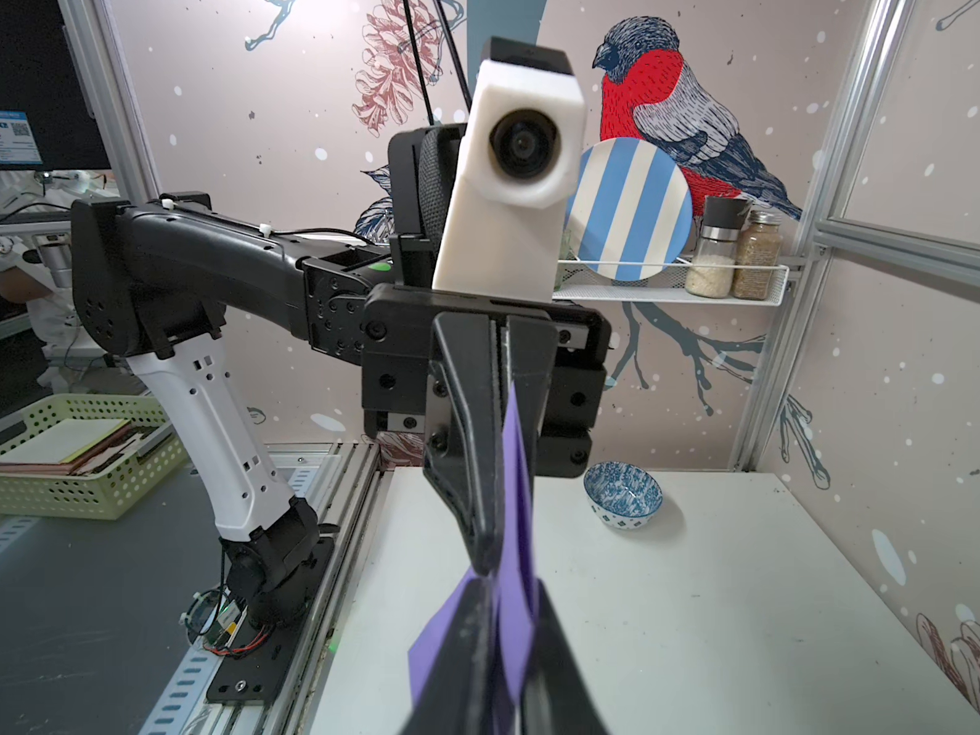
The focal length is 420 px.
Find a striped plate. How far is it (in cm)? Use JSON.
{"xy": [628, 222], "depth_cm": 62.3}
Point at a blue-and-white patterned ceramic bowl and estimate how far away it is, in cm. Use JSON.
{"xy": [624, 492], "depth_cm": 69.2}
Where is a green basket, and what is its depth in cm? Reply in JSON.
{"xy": [81, 499], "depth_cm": 61.2}
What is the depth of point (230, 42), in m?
0.547
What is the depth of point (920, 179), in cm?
52.5
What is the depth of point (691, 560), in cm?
60.4
